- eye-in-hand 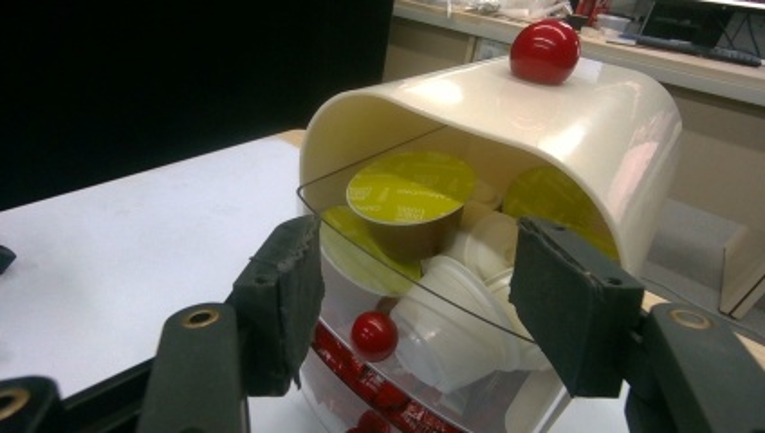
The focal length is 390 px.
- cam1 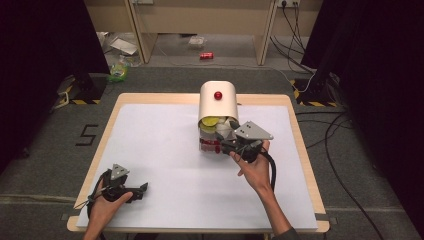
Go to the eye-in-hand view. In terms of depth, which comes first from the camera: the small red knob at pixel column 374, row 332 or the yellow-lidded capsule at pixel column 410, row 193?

The small red knob

